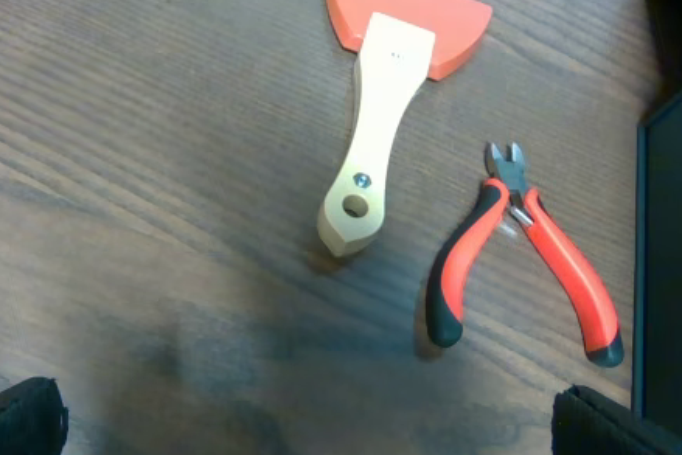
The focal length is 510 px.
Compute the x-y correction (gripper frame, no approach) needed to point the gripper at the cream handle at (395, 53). Right 1.6 in / up 1.7 in.
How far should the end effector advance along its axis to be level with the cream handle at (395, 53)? 7.2 in.
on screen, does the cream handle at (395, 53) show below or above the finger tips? Above.
